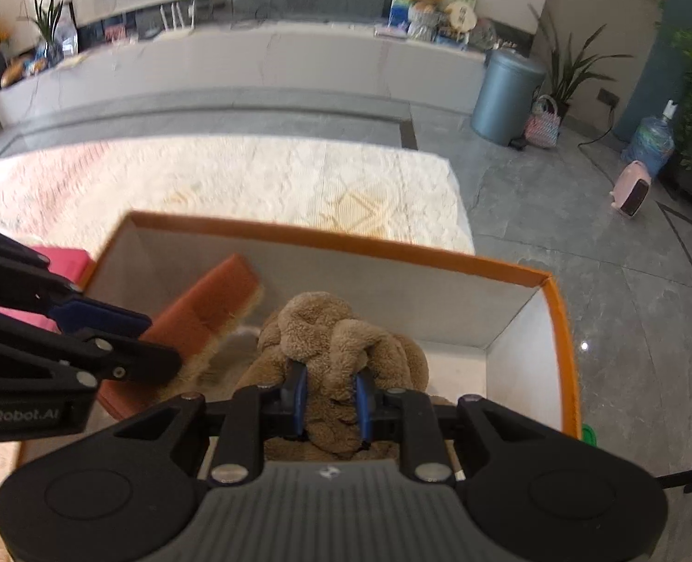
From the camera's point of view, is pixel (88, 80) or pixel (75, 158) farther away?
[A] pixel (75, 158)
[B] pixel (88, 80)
[B]
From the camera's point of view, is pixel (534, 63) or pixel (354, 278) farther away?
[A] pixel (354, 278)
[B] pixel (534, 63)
[B]
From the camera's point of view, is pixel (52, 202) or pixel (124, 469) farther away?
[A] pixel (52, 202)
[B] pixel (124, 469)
[A]
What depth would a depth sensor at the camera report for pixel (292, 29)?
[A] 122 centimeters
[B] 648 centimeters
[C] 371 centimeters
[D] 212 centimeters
[A]
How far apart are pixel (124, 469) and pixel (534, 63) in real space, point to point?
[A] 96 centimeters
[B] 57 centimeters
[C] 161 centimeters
[C]
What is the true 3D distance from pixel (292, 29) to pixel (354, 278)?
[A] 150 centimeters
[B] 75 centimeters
[A]
